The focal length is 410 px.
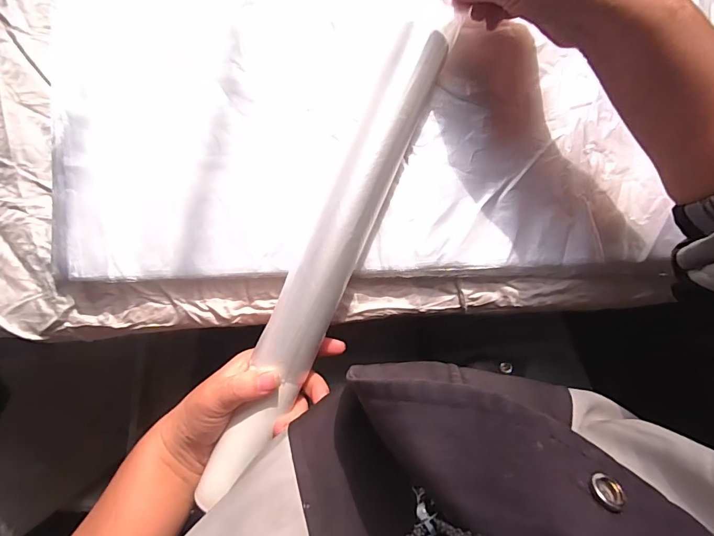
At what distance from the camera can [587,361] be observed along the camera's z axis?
0.445 m

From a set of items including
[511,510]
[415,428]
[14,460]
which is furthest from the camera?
[14,460]

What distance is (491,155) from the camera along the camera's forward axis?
0.322m

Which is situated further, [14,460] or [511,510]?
[14,460]

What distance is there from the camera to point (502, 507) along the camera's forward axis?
12.2cm

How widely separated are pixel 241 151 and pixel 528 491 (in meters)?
0.290

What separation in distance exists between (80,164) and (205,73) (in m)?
0.118

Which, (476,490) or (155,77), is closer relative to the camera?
(476,490)

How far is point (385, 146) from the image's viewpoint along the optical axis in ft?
0.922

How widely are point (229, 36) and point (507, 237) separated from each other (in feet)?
0.873

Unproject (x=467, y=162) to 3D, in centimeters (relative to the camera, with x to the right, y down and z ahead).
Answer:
(8.6, -8.2, 32.0)

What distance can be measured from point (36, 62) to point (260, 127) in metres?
0.181

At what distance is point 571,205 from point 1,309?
45.3 centimetres

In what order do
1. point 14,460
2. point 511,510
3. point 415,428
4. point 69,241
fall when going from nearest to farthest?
point 511,510, point 415,428, point 69,241, point 14,460

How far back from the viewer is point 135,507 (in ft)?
0.914

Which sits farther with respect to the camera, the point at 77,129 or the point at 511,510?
the point at 77,129

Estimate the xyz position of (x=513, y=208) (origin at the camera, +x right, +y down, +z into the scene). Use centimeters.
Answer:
(12.2, -4.7, 31.9)

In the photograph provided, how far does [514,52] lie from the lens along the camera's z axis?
31.7cm

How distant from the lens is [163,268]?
0.315 m

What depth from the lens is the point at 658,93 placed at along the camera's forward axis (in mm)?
236

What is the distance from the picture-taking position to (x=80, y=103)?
314 mm

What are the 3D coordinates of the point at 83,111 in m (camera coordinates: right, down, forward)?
(-0.207, -0.118, 0.312)

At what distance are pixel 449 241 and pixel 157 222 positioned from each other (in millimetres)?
224
